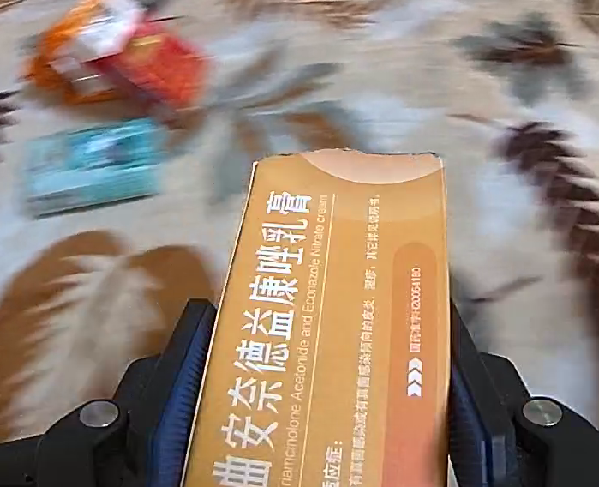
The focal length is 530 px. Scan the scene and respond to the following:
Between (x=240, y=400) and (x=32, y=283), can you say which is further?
(x=32, y=283)

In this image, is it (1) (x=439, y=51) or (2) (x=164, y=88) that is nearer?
(2) (x=164, y=88)

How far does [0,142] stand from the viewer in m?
0.308

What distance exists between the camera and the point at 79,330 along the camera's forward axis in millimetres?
221

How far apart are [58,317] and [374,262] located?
17.5 centimetres

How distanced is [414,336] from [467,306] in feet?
0.478

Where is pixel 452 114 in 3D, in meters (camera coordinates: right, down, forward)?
(0.103, -0.085, 0.334)

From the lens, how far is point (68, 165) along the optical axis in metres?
0.272

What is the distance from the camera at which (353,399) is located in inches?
3.60

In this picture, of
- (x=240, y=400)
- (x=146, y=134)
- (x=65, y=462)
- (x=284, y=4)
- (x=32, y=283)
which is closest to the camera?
(x=65, y=462)

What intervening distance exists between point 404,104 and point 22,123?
0.265 m

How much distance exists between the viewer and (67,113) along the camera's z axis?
331mm

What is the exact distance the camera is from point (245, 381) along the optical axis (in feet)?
0.310

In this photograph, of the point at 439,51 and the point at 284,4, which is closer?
the point at 439,51

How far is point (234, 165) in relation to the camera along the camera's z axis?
0.980 feet

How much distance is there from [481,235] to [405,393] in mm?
188

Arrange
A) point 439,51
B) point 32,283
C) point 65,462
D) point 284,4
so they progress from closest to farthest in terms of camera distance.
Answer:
point 65,462 < point 32,283 < point 439,51 < point 284,4

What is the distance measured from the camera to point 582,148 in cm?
30.8

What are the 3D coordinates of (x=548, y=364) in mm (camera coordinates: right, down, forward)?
(111, 58, 216)

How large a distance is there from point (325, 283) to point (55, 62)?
0.282 meters

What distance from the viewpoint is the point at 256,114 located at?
0.331m

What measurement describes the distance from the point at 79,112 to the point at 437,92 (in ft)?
0.823

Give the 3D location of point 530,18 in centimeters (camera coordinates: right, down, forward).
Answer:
(22.6, -21.5, 44.6)
